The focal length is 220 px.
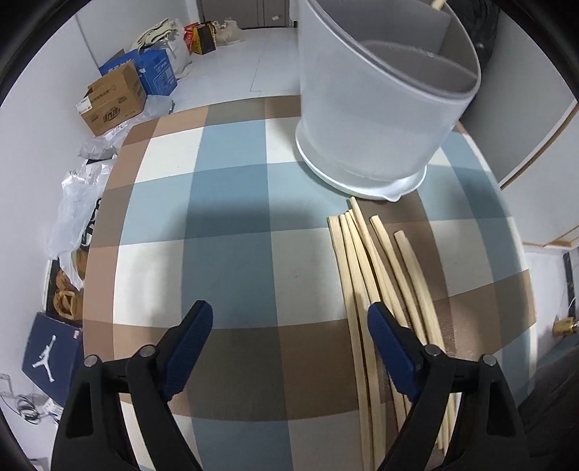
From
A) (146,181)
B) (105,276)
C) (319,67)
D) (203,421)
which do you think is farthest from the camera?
(146,181)

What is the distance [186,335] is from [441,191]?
221 millimetres

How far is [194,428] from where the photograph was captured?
102mm

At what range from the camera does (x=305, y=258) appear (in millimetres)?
146

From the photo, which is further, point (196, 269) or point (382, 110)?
point (196, 269)

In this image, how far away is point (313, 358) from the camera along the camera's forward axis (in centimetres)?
12.3

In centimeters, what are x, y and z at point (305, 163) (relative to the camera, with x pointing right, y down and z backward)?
(1.4, -6.8, -17.4)

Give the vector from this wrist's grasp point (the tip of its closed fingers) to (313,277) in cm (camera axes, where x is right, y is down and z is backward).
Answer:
(1.6, -1.5, -1.1)

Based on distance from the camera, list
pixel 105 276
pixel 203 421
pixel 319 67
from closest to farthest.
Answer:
1. pixel 319 67
2. pixel 203 421
3. pixel 105 276

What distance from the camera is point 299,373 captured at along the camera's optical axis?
120 millimetres

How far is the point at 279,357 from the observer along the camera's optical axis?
0.123 m

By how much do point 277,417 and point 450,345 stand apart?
5.13 inches

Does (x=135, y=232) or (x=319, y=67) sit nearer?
(x=319, y=67)

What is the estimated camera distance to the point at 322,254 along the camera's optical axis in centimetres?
14.7

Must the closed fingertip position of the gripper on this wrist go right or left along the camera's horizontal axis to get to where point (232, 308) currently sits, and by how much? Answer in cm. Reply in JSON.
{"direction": "left", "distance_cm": 3.6}

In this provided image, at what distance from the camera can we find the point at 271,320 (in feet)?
0.432

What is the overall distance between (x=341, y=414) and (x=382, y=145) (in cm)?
16.2

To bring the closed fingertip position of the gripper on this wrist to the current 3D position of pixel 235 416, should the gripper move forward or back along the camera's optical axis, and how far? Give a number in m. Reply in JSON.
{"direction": "back", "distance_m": 0.023}

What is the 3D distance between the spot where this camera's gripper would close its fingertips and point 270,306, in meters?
0.012

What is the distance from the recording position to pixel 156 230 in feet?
0.495

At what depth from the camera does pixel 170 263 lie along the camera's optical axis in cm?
14.2

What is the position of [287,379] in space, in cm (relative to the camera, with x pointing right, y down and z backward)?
(-0.1, 8.0, -11.8)

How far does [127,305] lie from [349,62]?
200 mm

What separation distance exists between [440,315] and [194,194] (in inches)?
8.21

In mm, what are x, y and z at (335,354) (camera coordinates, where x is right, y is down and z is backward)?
(28, 65, -124)

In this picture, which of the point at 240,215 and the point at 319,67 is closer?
the point at 319,67

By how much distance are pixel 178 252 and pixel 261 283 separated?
64 millimetres
